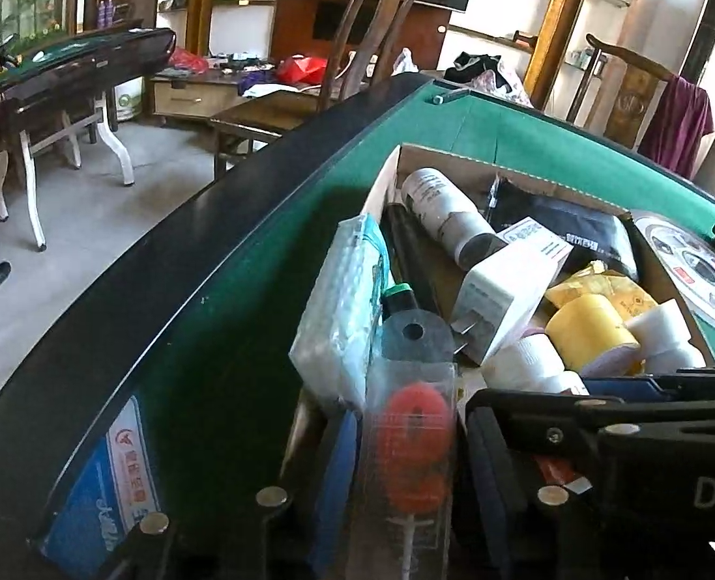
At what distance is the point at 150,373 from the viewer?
161 mm

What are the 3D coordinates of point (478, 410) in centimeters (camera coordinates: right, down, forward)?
(3.5, 3.5, 10.9)

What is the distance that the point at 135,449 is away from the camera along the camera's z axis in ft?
0.439

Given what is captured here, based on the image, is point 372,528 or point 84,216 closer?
point 372,528

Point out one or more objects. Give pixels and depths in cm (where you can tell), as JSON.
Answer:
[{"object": "pale tissue packet", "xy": [343, 307], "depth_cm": 12.3}, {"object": "green felt table", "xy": [206, 398], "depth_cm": 15.6}, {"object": "clear blister pack", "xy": [408, 476]}]

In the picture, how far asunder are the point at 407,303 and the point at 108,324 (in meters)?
0.147

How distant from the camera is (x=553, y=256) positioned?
199 mm

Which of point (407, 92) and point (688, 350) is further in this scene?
point (407, 92)

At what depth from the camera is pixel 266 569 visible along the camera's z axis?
0.182 feet

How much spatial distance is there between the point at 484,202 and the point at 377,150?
0.454ft

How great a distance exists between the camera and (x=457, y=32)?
189.5 cm

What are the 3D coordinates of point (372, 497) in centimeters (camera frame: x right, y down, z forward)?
(0.3, 6.0, 10.6)

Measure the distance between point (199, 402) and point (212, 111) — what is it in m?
2.406

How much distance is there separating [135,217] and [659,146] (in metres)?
2.021

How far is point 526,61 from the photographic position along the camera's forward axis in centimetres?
186.1

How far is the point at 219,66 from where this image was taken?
219.7 centimetres

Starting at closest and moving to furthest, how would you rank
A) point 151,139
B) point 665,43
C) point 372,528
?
1. point 372,528
2. point 665,43
3. point 151,139

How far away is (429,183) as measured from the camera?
0.815 feet
